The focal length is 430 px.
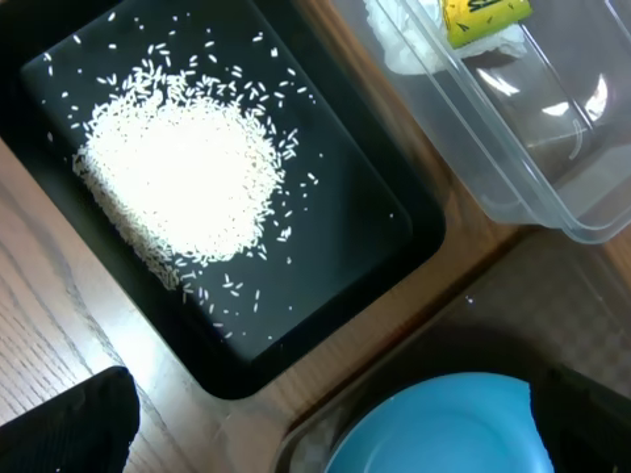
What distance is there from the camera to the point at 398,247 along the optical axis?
31.0 centimetres

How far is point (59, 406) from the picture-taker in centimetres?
7.4

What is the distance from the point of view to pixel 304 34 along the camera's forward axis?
0.298 m

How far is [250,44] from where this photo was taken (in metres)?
0.299

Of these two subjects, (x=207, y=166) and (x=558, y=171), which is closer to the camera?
(x=207, y=166)

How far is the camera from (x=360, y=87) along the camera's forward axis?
308 mm

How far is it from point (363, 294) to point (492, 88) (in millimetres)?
183

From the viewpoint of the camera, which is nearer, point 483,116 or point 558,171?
point 483,116

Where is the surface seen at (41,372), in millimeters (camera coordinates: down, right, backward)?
(89, -180, -285)

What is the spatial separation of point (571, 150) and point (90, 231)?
13.88 inches

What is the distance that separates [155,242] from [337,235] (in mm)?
124

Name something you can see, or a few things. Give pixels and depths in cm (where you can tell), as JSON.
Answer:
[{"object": "yellow-green wrapper", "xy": [480, 16]}, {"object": "black tray", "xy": [342, 283], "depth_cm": 30.4}]

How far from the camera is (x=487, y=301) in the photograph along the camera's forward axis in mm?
316

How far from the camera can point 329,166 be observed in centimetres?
30.5

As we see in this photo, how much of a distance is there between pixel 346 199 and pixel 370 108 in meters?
0.065

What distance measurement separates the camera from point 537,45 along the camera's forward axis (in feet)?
1.040

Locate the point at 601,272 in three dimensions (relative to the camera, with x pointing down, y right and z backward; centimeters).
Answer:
(2.9, 22.6, -32.6)
